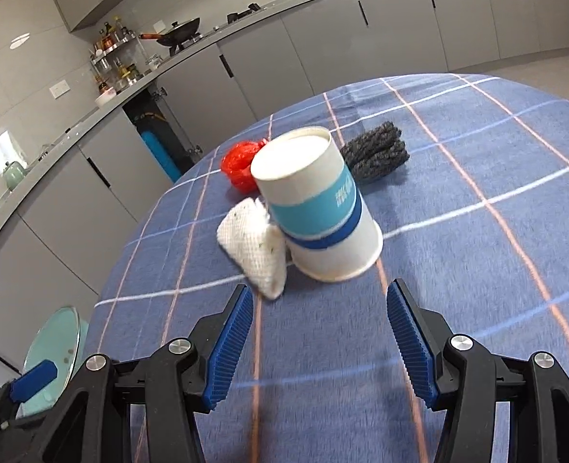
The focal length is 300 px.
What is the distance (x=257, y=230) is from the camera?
8.82 inches

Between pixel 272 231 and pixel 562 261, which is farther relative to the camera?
pixel 272 231

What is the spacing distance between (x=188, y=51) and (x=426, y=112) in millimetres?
1602

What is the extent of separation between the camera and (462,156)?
22.3 centimetres

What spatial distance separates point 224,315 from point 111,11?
2640 mm

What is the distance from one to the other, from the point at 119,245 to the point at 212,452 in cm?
109.4

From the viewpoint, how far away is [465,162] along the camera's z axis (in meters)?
0.216

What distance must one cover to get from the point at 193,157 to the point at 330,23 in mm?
1215

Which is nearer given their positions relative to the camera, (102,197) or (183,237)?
(183,237)

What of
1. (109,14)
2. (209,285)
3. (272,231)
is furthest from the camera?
(109,14)

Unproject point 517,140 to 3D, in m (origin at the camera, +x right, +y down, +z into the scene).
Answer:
(0.207, -0.080, 0.199)

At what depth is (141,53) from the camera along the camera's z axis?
6.074 feet

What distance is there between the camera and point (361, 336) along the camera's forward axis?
0.165 metres

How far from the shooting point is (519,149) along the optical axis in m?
0.191

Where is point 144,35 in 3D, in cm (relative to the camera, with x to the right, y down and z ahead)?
(-84.6, -109.8, 131.4)

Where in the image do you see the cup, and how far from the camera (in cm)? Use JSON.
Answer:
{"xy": [321, 209], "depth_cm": 16.9}

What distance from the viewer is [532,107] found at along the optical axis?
0.687 feet

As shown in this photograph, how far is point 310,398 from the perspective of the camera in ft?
0.495
